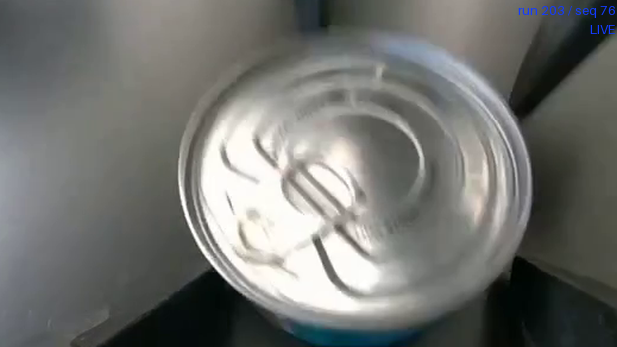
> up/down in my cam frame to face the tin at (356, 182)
Shift up, then it points at the tin at (356, 182).
